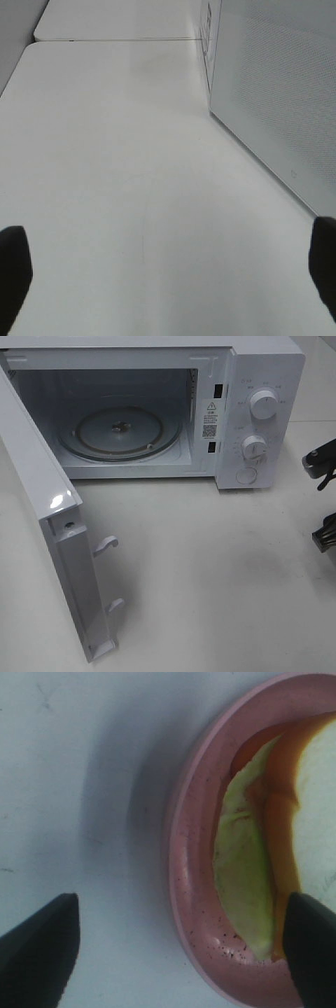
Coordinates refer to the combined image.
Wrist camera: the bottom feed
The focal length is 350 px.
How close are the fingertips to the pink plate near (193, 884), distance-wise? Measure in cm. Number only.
8.6

